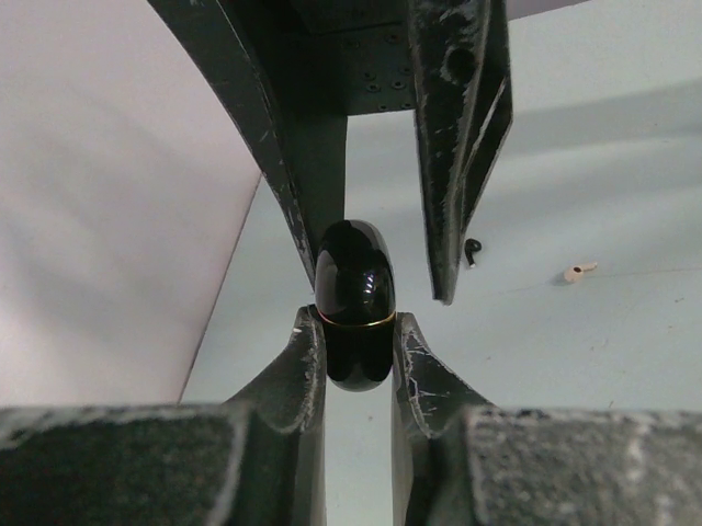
Question: Compare the depth of pixel 440,265 and pixel 115,124. Which is farther?
(A) pixel 440,265 (B) pixel 115,124
Answer: B

Question: Pixel 218,228 to pixel 38,102, how far?
(A) 25.2 centimeters (B) 14.5 centimeters
Answer: A

Question: Tell me the distance from the viewpoint to pixel 38,102.
(A) 46.1 centimeters (B) 17.5 centimeters (C) 74.8 centimeters (D) 28.4 centimeters
Answer: A

Question: Figure out whether pixel 274,183 or pixel 422,143 is nearer the camera.
(A) pixel 274,183 (B) pixel 422,143
Answer: B

Question: How far is pixel 440,265 to pixel 274,183?
(A) 11.9 centimeters (B) 6.1 centimeters (C) 45.2 centimeters (D) 23.2 centimeters
Answer: B

Question: Tell me how far into the scene pixel 218,228 sits, measured from the camera.
(A) 65.7 centimeters (B) 30.9 centimeters
Answer: A

Question: Quick one: depth of pixel 389,98?
(A) 28.1 centimeters (B) 17.9 centimeters (C) 11.4 centimeters
Answer: B

Question: Roughly how far is pixel 422,143 from pixel 115,124 in the actual scene?
(A) 50.0 centimeters (B) 101.4 centimeters
Answer: A

